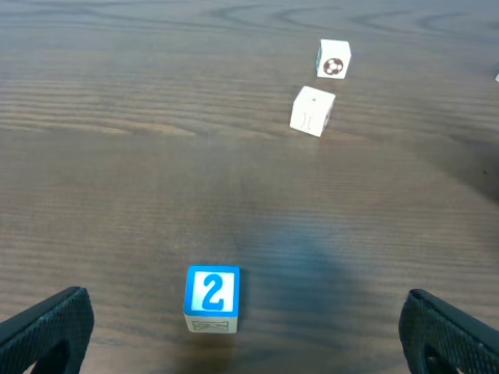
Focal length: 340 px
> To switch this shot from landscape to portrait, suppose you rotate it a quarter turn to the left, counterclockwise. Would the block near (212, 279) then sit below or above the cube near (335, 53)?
below
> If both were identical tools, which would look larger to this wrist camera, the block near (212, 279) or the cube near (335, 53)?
the block
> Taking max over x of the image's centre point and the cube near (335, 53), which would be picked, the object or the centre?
the object
